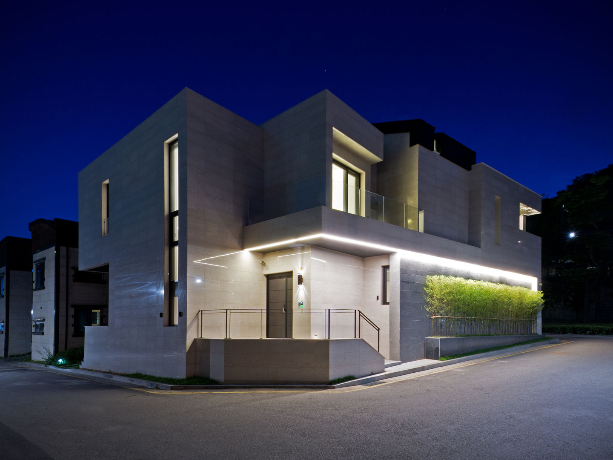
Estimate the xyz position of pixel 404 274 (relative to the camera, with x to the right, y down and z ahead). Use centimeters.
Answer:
(356, 159, 1552)

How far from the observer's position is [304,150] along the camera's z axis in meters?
14.8

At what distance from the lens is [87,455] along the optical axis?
5.78 meters

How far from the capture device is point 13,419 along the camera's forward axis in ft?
26.1

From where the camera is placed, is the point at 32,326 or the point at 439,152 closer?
the point at 439,152

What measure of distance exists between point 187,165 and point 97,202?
8.16m

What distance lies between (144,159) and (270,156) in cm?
462

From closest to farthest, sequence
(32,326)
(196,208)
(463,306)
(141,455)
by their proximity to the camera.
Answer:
(141,455) < (196,208) < (463,306) < (32,326)

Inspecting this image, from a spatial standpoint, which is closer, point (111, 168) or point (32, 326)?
point (111, 168)

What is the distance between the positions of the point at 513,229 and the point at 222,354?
18349 mm

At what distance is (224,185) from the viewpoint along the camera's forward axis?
47.2ft

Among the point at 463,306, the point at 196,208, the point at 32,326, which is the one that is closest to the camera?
the point at 196,208

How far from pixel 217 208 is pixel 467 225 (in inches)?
497

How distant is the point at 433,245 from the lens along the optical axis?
16.6 meters

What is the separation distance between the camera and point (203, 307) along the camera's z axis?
13.2 metres

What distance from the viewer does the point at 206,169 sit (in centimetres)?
1383

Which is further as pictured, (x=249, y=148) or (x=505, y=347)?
(x=505, y=347)

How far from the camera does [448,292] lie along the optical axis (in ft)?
55.9

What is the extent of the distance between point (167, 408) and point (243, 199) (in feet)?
25.8

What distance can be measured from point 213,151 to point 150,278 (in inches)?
191

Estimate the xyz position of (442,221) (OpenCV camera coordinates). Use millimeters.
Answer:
(5993, -390, 18909)

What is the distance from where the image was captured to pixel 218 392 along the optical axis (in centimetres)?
1062

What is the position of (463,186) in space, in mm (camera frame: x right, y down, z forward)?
(7620, -2124, 20780)
